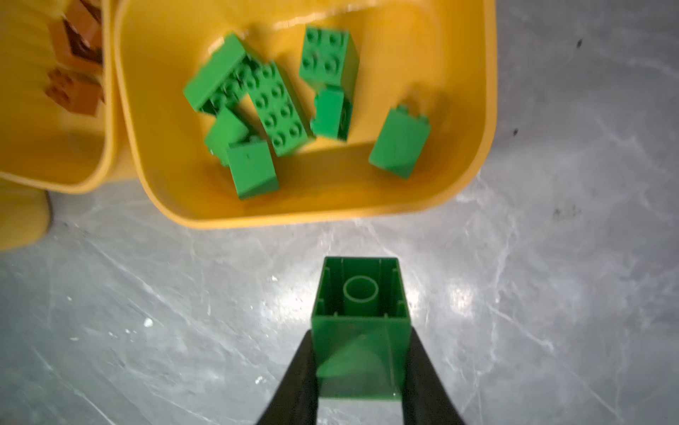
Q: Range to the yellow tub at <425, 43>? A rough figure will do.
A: Relative to the camera, the yellow tub at <425, 43> sits at a depth of 18 cm.
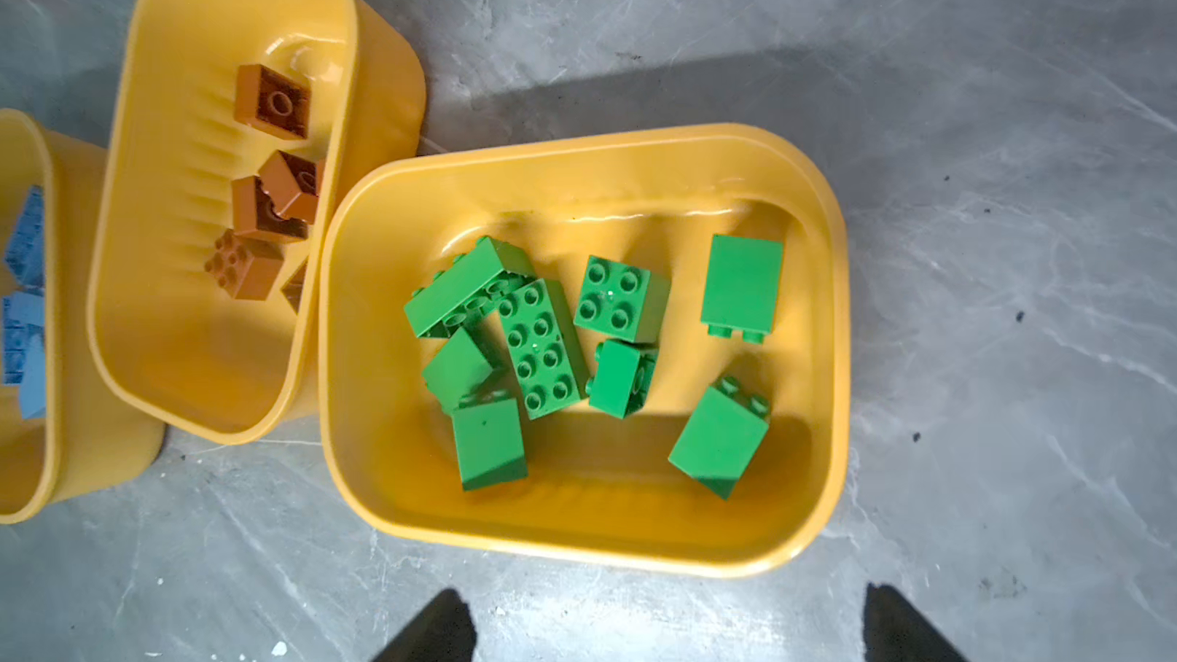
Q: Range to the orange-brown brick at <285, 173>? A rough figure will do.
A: Relative to the camera, the orange-brown brick at <285, 173> sits at a depth of 28 cm.
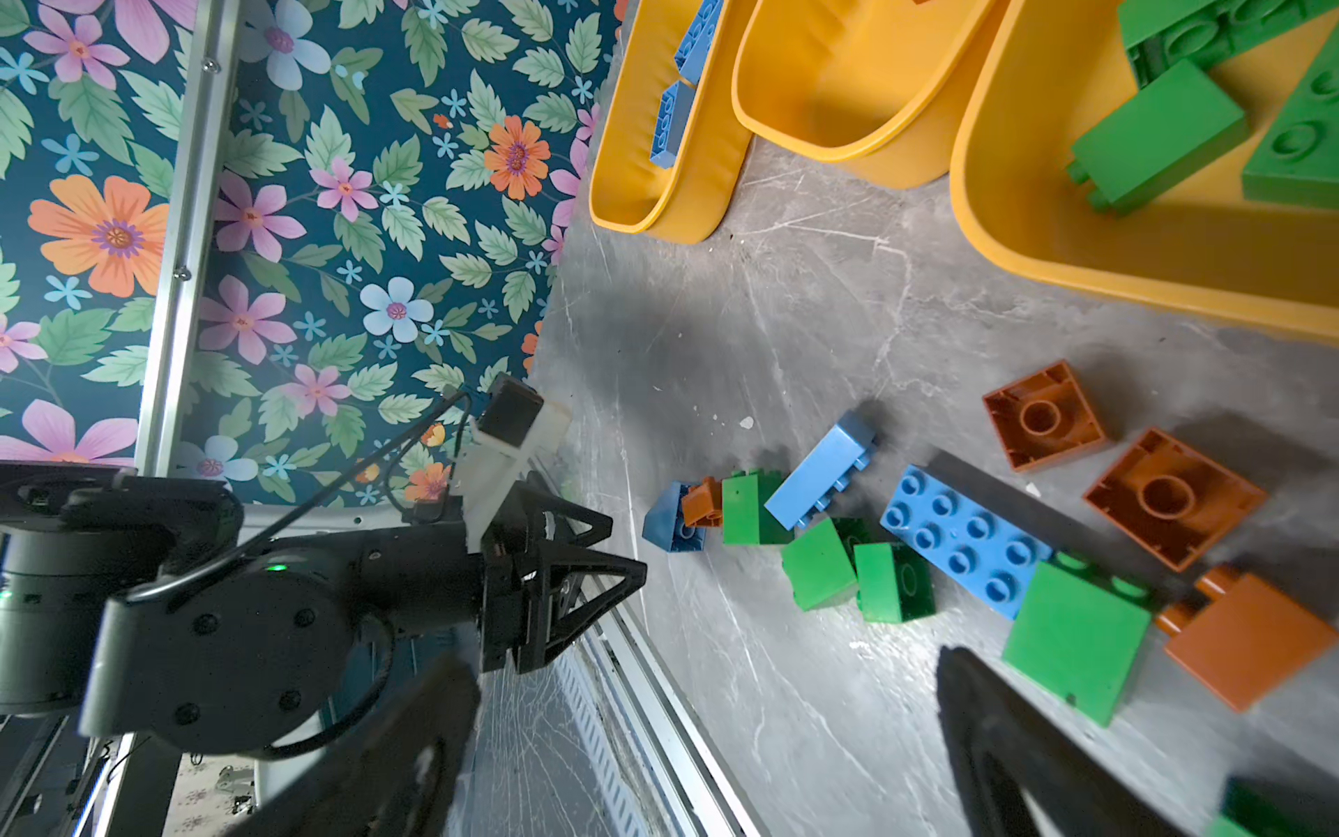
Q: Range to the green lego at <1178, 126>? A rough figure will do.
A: Relative to the camera, the green lego at <1178, 126> sits at a depth of 17 cm.
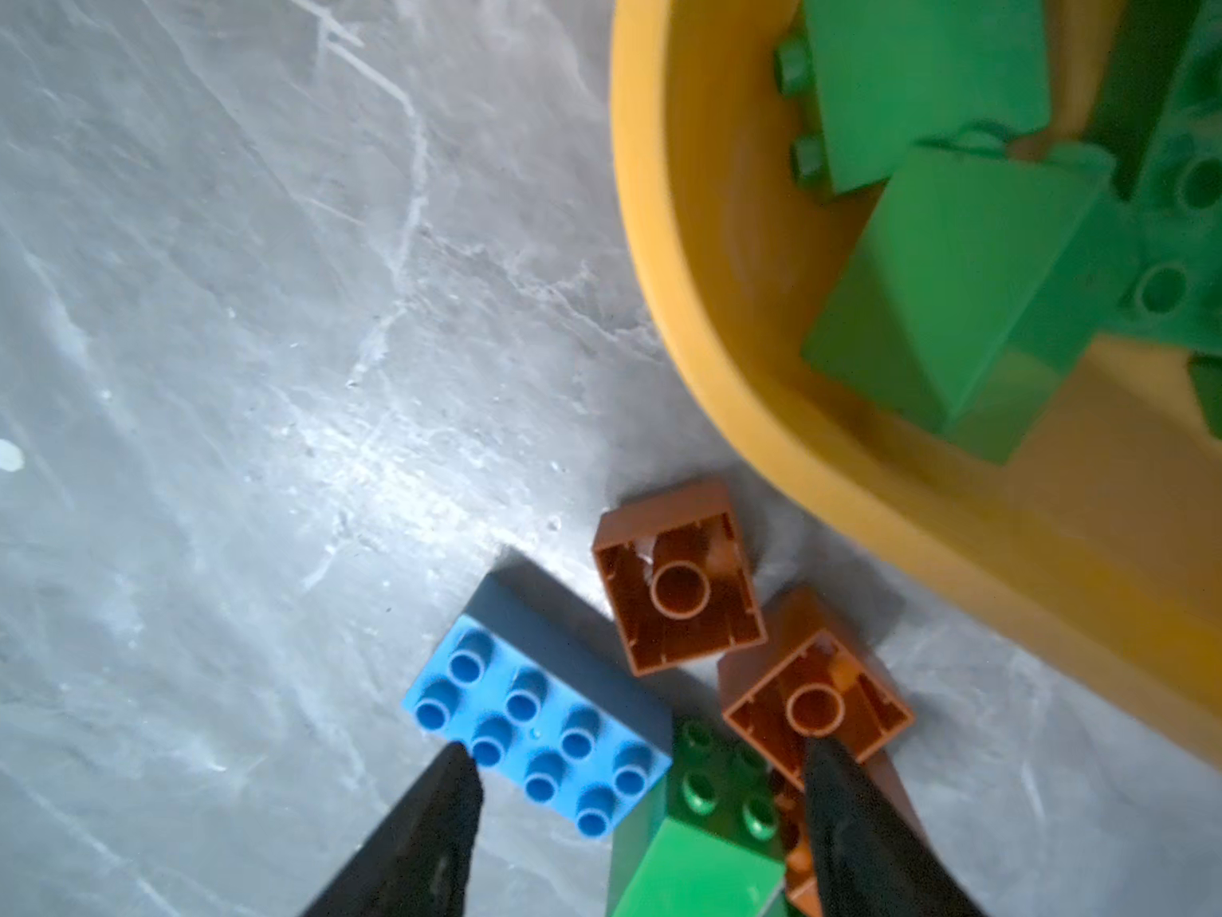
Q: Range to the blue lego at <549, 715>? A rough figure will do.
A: Relative to the camera, the blue lego at <549, 715> sits at a depth of 13 cm.
